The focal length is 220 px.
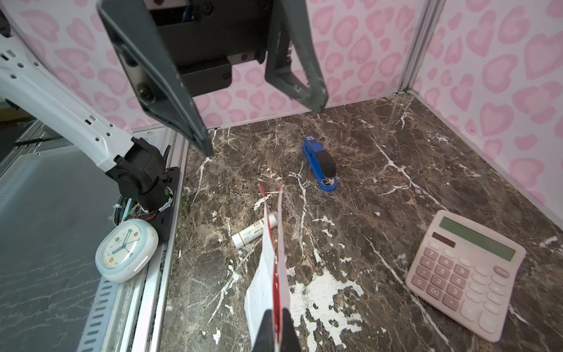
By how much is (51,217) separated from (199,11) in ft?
2.08

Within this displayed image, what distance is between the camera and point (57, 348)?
0.32 meters

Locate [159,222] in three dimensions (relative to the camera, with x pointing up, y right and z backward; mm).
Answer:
(-93, -261, -450)

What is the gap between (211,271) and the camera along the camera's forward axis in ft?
1.27

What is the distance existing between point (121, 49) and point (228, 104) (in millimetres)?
618

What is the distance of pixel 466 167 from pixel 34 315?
0.89 m

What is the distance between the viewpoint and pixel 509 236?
39.1cm

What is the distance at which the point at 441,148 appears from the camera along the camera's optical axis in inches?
21.19

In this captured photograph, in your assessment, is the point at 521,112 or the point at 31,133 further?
the point at 31,133

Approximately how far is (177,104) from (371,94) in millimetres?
802

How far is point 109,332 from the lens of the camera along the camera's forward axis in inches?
13.11

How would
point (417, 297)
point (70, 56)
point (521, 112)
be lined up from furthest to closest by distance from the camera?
point (70, 56)
point (521, 112)
point (417, 297)

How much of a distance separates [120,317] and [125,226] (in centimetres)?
14.8

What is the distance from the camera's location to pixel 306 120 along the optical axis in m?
0.65

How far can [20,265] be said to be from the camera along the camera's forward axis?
1.374 feet

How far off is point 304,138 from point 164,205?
360mm

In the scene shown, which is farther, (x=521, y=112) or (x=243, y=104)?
(x=243, y=104)

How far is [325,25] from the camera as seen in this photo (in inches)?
23.73

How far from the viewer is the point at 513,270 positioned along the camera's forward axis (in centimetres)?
33.0

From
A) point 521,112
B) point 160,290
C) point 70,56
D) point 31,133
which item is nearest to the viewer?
point 160,290

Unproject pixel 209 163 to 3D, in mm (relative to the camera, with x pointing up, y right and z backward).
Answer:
(31, -191, -568)

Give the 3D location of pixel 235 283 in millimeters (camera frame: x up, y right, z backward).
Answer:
(-176, -80, -372)
